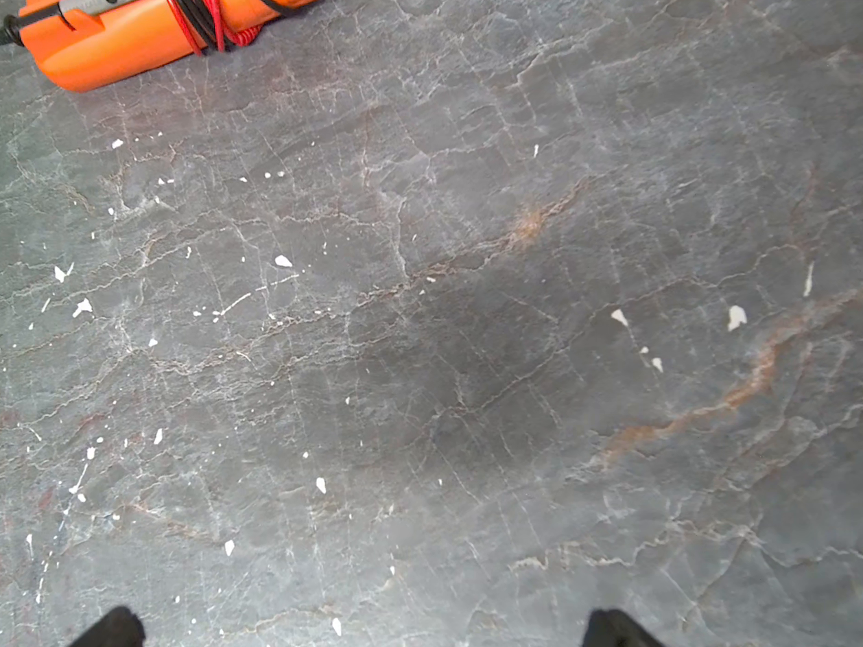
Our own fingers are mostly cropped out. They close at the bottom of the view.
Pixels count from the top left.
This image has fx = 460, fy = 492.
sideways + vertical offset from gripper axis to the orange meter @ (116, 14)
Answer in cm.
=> Move the gripper 12.8 centimeters to the left and 13.1 centimeters up.
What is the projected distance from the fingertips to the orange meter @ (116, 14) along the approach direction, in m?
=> About 0.210 meters, forward only.
